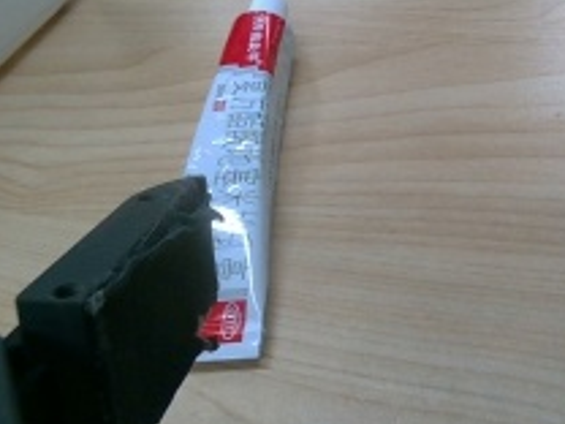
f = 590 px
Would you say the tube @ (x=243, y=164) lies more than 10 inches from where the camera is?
no

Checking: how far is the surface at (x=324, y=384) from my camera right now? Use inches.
5.1

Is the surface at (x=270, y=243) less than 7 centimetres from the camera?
no

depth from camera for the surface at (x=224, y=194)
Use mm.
159

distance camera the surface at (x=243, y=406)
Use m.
0.133

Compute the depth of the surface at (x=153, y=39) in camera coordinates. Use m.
0.252

